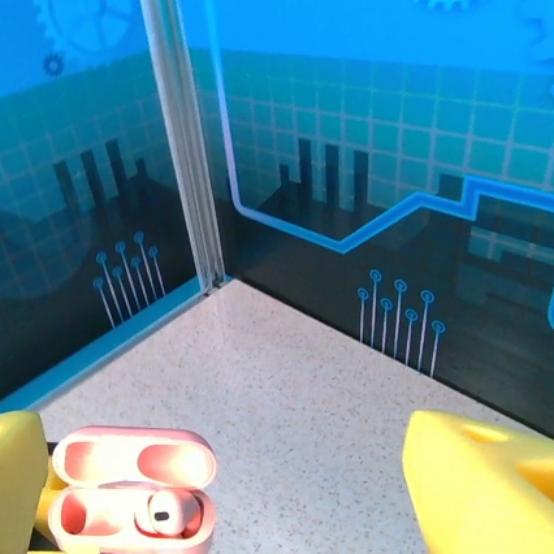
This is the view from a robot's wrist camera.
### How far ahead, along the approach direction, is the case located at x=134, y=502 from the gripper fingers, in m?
0.057m

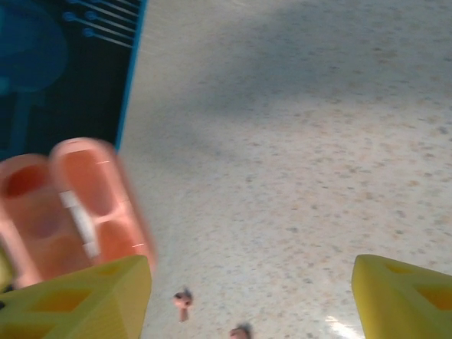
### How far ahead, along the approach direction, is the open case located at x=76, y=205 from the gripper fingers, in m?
0.017m

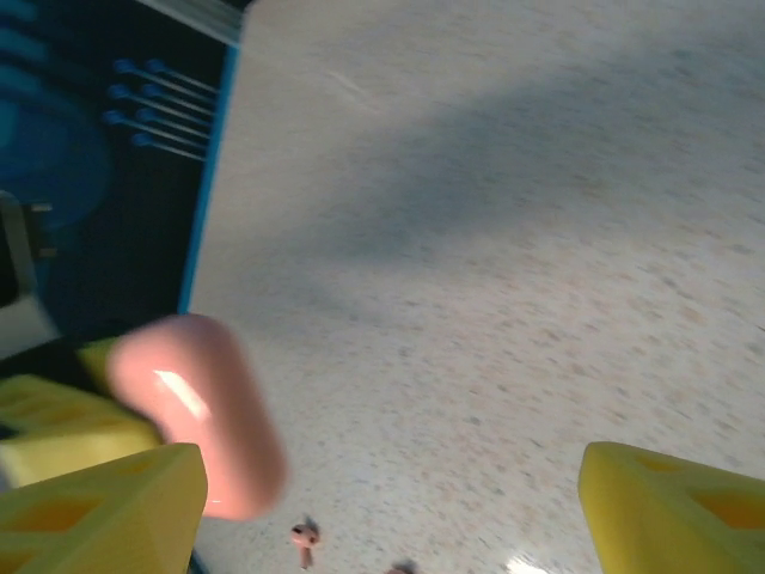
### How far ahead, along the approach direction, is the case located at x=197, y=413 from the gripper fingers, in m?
0.023m

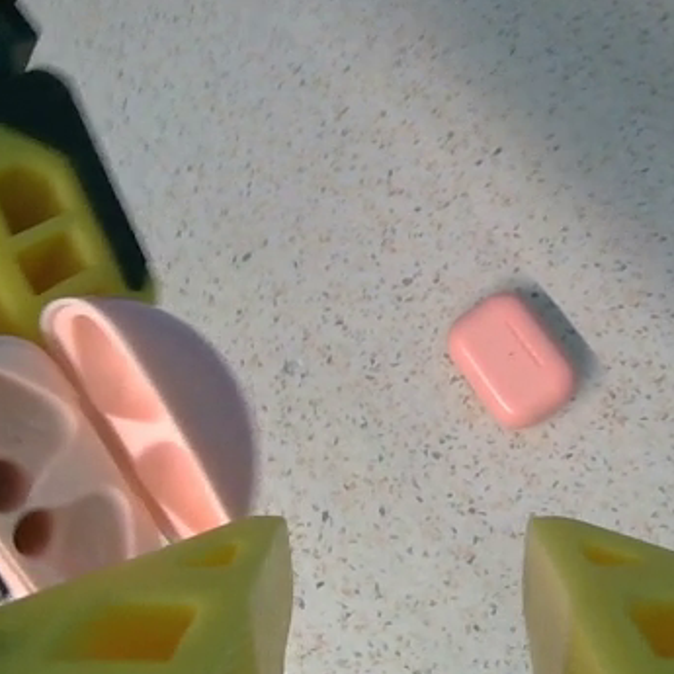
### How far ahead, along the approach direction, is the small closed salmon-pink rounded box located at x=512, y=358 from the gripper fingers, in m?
0.222m

